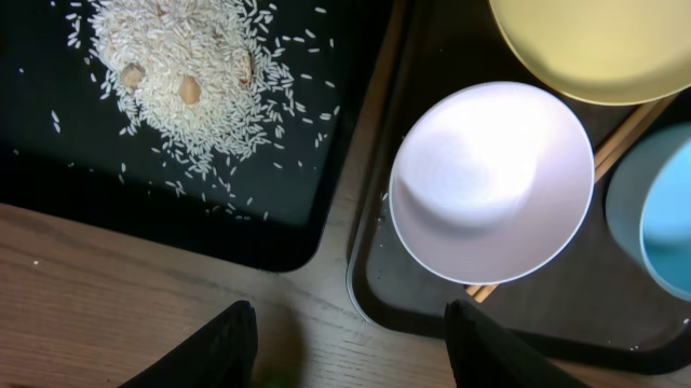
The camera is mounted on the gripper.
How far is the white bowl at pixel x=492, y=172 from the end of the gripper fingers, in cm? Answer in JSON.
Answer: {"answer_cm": 18.5}
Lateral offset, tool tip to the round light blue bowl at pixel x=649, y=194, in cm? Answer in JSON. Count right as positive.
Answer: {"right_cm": 17.8}
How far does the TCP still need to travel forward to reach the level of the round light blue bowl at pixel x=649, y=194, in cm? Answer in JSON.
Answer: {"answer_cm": 11.3}
